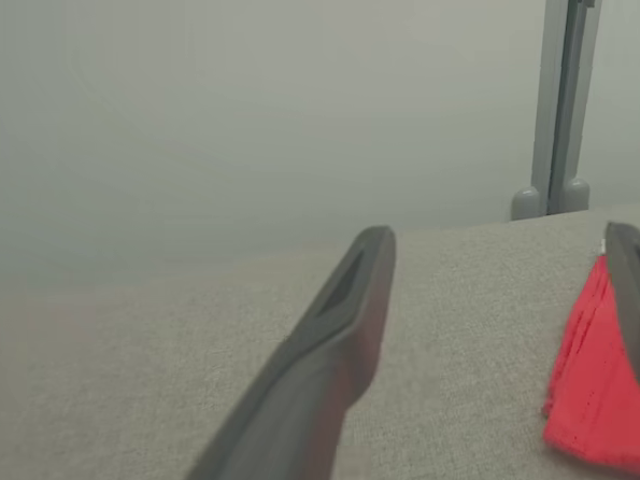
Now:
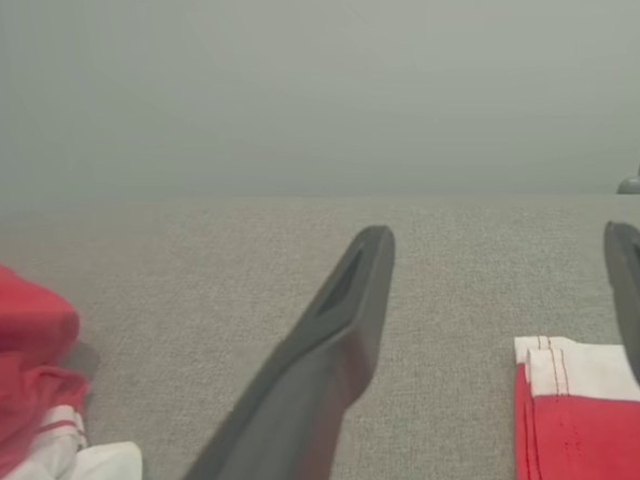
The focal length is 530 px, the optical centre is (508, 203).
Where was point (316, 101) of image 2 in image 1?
[137, 148]
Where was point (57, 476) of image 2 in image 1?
out of view
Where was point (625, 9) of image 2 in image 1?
[492, 9]
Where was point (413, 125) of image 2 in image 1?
[265, 162]
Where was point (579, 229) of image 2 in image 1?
[453, 285]
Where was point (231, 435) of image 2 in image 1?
on the gripper
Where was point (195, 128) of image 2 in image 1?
out of view
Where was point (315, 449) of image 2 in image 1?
on the gripper
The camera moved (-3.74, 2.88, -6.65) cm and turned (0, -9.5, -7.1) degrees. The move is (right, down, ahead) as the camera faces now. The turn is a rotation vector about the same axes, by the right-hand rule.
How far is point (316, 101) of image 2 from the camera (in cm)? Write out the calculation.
In image 1: (137, 148)
Lens distortion: too large to triangulate
Estimated depth ≈ 63.3 cm
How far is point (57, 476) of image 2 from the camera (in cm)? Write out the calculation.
In image 1: out of view, so can't triangulate
Estimated depth ≈ 17.9 cm
